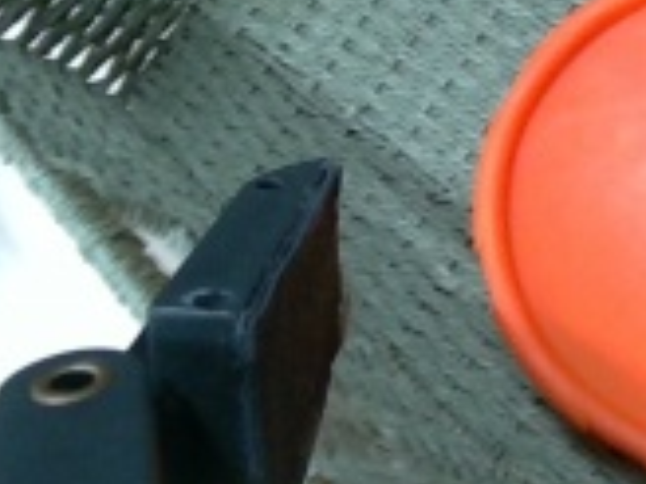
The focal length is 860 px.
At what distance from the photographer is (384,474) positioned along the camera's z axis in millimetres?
188

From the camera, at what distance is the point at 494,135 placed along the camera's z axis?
25.9 cm

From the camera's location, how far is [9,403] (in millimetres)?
72

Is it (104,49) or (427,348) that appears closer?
(427,348)

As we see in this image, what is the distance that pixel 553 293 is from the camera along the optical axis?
0.241 metres

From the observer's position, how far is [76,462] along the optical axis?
0.065 meters

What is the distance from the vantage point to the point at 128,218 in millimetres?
238

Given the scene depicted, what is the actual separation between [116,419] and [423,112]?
0.251 metres

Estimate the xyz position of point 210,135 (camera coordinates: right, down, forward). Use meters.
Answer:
(-0.045, -0.045, 0.368)

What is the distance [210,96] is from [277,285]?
307 mm

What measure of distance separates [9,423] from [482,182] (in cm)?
20.3

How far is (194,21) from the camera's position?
0.394 meters

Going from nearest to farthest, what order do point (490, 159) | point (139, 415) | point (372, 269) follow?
point (139, 415), point (490, 159), point (372, 269)

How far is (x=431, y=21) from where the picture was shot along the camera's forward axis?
1.046ft

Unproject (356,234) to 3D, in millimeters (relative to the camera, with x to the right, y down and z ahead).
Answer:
(13, -3, 312)

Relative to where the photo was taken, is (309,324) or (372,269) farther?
(372,269)

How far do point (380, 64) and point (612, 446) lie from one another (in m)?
0.168

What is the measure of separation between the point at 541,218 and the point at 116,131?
175 mm

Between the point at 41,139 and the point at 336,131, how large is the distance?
112 millimetres

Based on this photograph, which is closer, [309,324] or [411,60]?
[309,324]

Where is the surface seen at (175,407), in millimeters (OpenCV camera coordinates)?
(-12, 13, 76)

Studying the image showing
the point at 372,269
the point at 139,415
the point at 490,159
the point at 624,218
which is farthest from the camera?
the point at 372,269

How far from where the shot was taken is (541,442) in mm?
250
